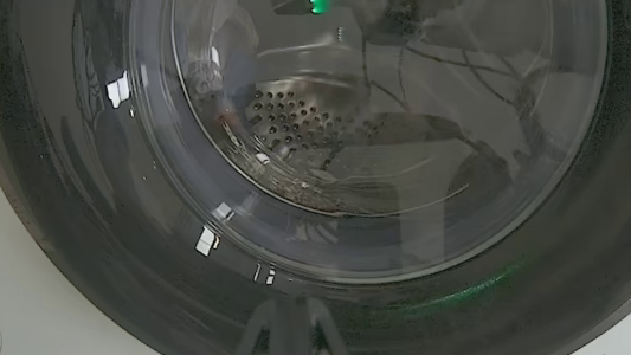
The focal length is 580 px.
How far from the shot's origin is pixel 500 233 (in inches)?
14.20

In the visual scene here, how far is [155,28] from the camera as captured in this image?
345mm

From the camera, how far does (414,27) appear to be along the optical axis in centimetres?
34.5

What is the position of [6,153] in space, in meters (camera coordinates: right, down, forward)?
(-0.183, -0.014, 0.335)

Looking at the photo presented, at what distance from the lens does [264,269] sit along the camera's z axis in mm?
381

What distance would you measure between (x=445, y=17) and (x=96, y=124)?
21.3cm

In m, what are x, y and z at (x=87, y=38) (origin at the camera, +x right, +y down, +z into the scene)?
(-0.127, -0.077, 0.319)

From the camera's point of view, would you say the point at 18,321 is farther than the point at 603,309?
Yes

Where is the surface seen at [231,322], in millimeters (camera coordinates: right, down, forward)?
(-57, 98, 380)

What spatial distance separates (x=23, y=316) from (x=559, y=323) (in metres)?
0.397

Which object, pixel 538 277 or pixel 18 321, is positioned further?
pixel 18 321

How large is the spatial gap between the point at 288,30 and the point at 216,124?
0.076 meters

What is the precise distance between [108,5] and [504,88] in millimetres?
232

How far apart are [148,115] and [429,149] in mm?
177

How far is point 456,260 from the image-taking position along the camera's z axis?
369mm

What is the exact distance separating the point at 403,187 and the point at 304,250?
0.254 ft

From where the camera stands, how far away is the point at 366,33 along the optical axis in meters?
0.350

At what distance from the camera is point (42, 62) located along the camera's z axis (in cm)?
31.7

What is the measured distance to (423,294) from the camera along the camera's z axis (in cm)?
37.0

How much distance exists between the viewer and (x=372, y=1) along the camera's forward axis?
0.343 metres

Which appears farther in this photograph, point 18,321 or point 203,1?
point 18,321
